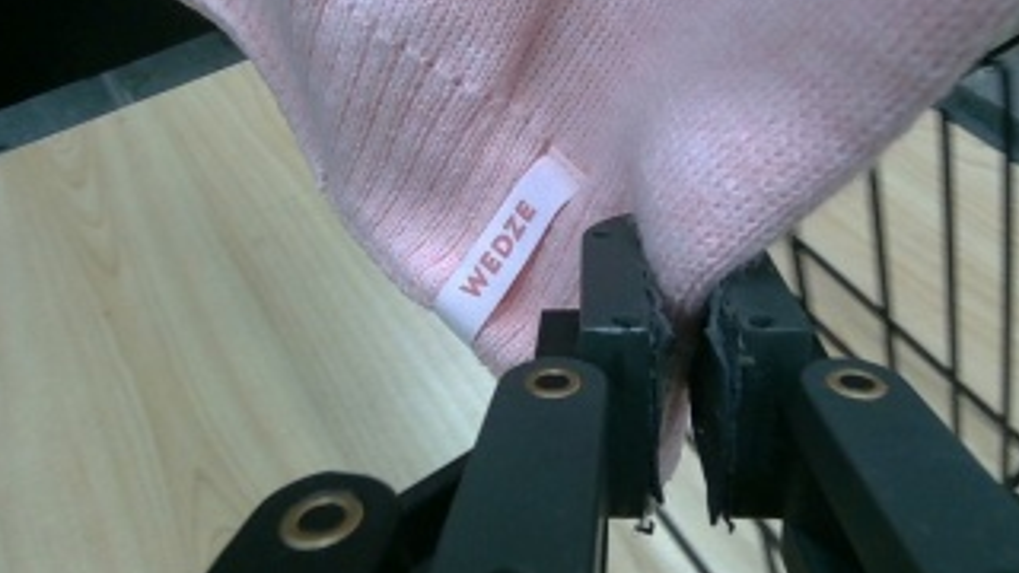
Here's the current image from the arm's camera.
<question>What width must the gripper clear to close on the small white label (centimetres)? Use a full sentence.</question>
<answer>The small white label has a width of 1.1 centimetres.</answer>
